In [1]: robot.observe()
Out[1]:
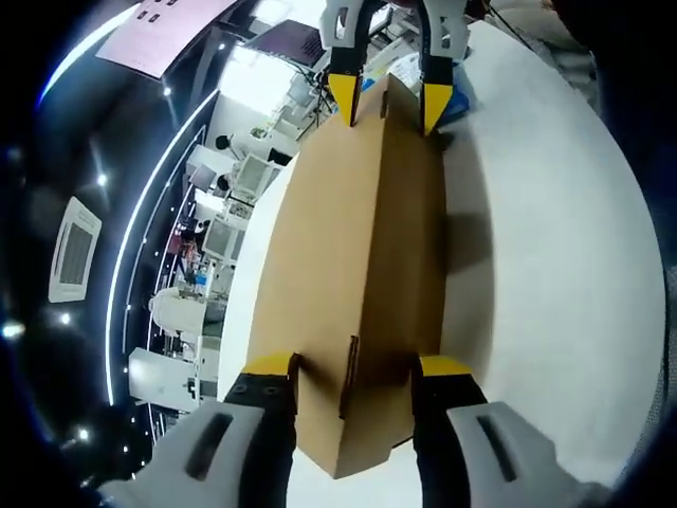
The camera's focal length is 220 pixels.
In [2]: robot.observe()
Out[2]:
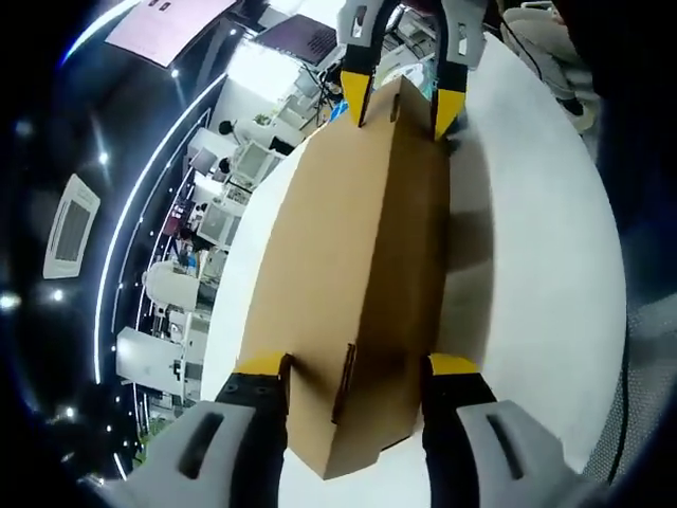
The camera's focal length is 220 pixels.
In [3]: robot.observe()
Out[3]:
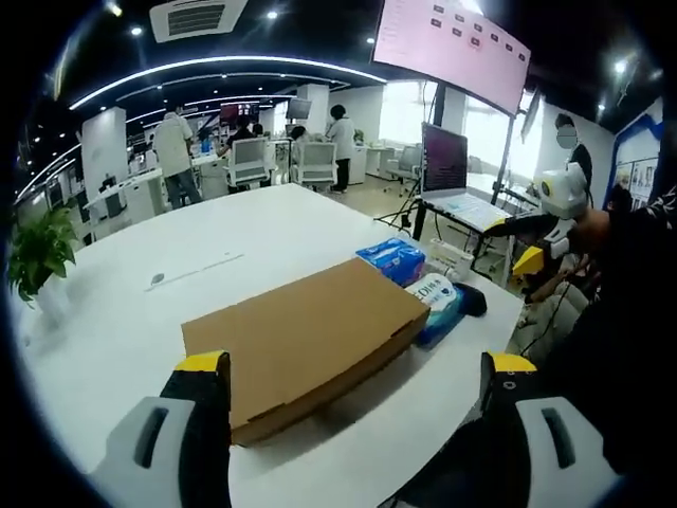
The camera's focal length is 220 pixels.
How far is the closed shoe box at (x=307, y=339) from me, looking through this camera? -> 0.23 metres
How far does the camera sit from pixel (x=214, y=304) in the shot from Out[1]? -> 2.30 metres
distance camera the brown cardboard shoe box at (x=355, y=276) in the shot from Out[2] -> 0.11 metres
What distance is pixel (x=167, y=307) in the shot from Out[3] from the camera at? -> 0.34 metres
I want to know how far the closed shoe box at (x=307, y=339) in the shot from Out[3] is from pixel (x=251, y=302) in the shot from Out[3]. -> 0.10 metres
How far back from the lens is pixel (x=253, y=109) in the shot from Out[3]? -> 2.54 metres
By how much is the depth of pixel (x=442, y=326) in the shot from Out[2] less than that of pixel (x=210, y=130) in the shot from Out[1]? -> 4.32 metres
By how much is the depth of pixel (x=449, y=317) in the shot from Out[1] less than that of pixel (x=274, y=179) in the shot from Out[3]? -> 3.82 metres
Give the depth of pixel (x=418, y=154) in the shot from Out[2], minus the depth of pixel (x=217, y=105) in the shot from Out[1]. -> -3.65 metres
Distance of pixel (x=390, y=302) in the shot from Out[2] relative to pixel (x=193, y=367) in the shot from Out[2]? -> 4.62 metres
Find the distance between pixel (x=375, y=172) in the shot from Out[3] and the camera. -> 4.57 metres
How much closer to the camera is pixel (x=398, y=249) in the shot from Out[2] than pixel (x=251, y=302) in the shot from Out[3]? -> 0.15 metres
